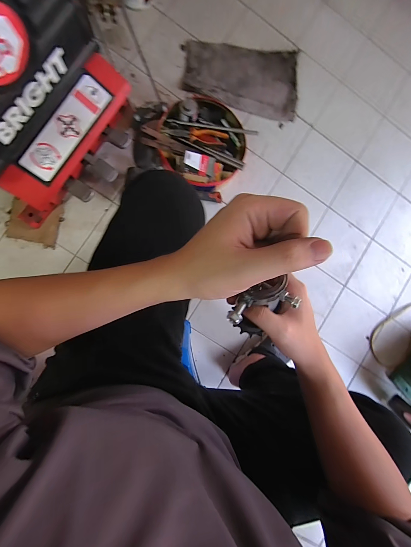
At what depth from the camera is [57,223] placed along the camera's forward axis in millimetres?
747

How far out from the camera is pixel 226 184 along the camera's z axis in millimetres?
805

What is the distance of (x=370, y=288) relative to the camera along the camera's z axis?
88.2 centimetres

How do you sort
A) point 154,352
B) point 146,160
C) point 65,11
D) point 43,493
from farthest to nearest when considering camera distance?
1. point 146,160
2. point 65,11
3. point 154,352
4. point 43,493

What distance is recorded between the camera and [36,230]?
28.73 inches

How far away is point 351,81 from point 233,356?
1.01 m

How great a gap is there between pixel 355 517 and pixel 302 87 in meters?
1.05

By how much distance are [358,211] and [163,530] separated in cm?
98.6

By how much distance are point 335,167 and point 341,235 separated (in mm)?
237

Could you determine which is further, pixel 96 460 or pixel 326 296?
pixel 326 296

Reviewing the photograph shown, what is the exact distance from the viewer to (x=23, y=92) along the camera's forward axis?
0.43m

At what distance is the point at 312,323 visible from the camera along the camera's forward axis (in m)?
0.27

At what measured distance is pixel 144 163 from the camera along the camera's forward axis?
30.74 inches

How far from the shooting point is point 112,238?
35.0 centimetres

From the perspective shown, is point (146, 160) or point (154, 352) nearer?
point (154, 352)

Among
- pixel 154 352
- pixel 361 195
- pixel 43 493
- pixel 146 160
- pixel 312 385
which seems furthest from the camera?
pixel 361 195

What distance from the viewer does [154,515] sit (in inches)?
5.82

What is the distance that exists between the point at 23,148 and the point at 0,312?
0.45 m

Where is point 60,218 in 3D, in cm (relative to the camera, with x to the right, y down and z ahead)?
(-43.3, -16.3, 74.8)

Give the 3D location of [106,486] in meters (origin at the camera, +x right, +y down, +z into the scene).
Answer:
(-0.058, 0.125, 0.148)

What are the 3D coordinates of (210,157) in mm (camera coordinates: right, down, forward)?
(14, -328, 712)

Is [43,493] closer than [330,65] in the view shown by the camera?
Yes

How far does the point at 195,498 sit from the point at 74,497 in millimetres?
81
